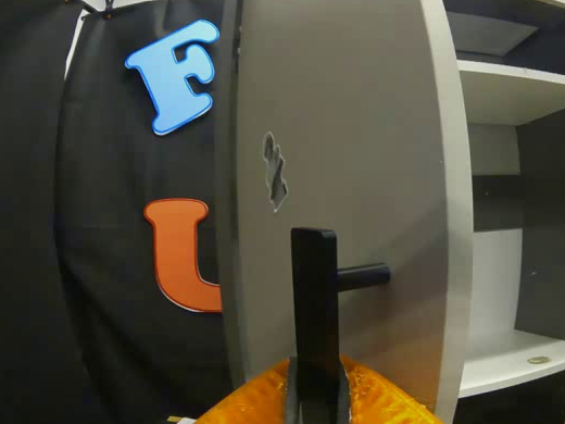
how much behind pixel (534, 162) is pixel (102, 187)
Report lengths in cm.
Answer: Approx. 21.7 cm
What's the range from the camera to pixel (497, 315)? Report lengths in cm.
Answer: Approx. 57.8 cm
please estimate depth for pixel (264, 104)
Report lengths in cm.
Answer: Approx. 25.2 cm
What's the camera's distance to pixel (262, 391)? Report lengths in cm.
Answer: Approx. 10.6 cm
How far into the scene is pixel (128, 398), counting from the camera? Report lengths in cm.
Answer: Approx. 69.1 cm
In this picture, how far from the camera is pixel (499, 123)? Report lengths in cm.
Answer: Approx. 52.9 cm
